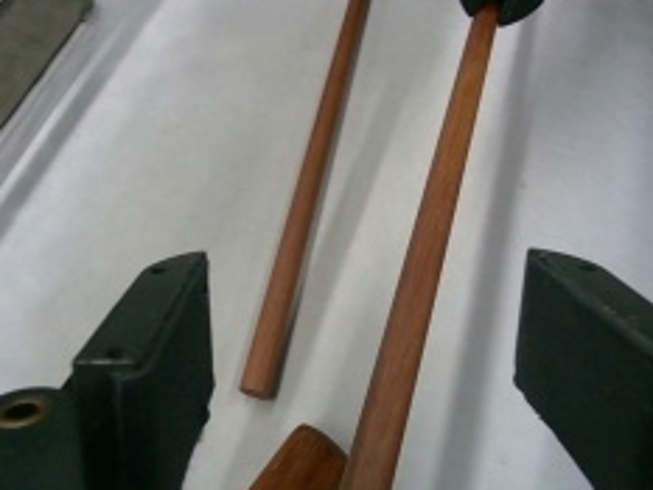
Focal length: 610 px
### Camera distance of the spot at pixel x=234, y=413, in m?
The depth is 0.15 m.

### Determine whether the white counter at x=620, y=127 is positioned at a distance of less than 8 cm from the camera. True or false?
False.

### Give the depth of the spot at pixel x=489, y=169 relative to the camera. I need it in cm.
It's roughly 19 cm from the lens.

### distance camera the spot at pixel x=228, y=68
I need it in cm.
22 cm.

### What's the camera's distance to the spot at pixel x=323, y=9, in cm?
Its depth is about 23 cm.

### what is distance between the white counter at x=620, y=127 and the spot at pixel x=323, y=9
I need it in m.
That's roughly 0.11 m.

